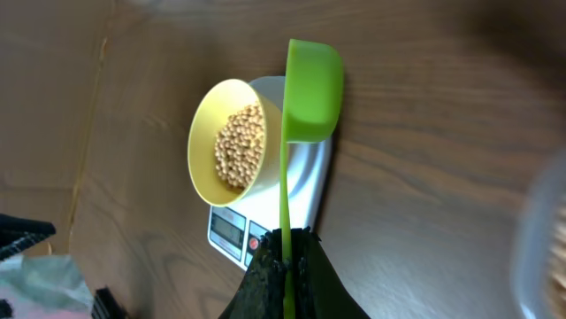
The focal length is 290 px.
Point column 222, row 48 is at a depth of 44 cm.
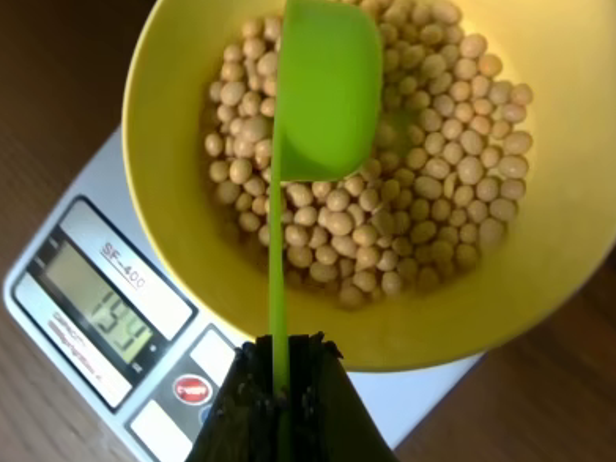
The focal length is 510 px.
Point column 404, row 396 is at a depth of 17 cm.
